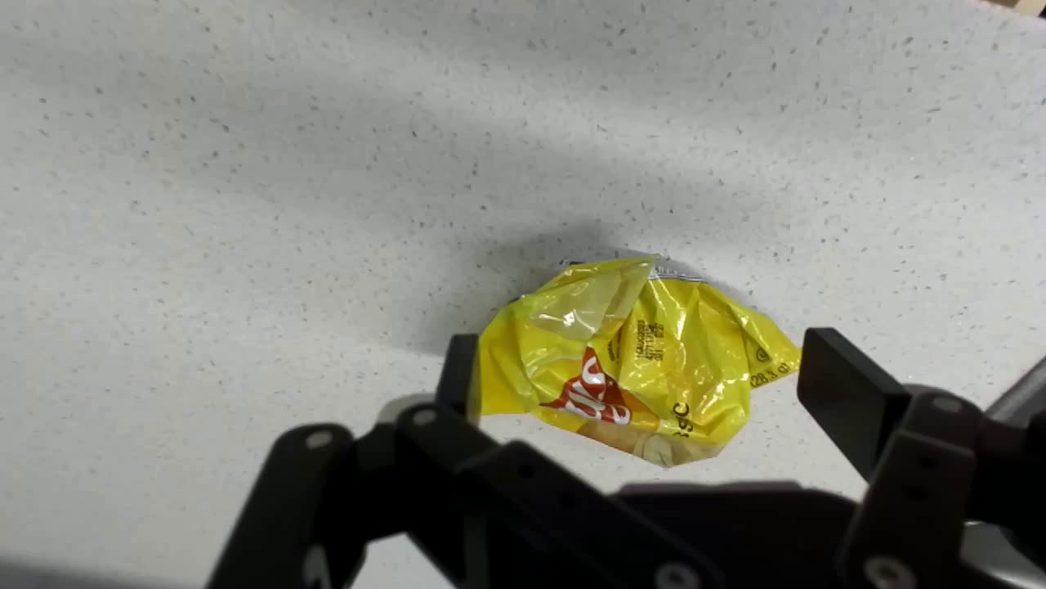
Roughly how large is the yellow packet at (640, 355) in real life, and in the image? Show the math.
Actual span ≈ 12.5 cm
Edges: (495, 317), (758, 387)
Span in the image = √((758 − 495)² + (387 − 317)²) = 272 px
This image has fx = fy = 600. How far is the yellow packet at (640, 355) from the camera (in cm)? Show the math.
Depth = focal length × actual span ÷ span in the image = 600 × 12.5 ÷ 272 = 27.6 cm
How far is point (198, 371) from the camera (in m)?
0.341
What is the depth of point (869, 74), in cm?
21.7
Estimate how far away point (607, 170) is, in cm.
24.7
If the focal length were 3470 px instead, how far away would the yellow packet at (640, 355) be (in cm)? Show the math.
Depth = focal length × actual span ÷ span in the image = 3470 × 12.5 ÷ 272 = 159.5 cm
